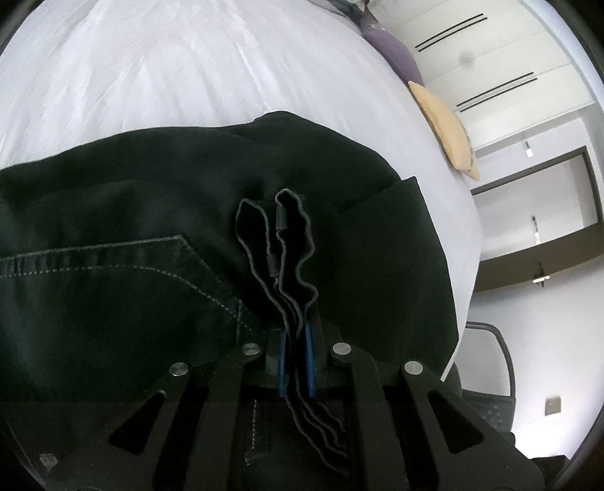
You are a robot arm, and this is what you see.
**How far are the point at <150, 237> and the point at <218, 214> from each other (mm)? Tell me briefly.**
Just about 44 mm.

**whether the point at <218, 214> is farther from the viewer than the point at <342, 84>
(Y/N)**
N

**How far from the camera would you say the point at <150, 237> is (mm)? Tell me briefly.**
Around 105 mm.

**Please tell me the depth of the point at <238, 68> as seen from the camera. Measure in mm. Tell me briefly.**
Depth: 199 mm.

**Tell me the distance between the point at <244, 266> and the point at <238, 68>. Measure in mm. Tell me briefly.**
Around 225 mm, point to point.

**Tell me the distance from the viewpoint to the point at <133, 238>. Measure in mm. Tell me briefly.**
Approximately 99 mm.

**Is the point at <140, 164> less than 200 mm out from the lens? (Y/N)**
Y

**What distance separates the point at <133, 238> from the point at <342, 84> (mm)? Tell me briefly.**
Roughly 433 mm in a straight line.

